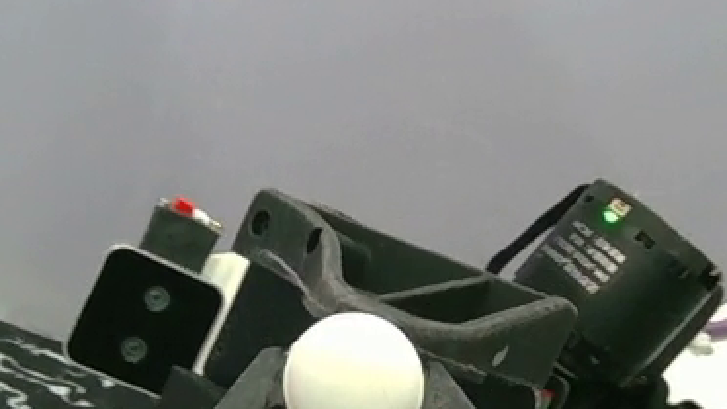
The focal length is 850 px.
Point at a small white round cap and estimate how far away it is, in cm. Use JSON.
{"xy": [350, 361], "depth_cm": 11.2}
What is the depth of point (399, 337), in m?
0.12
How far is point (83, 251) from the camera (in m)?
0.88
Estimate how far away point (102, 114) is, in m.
0.81
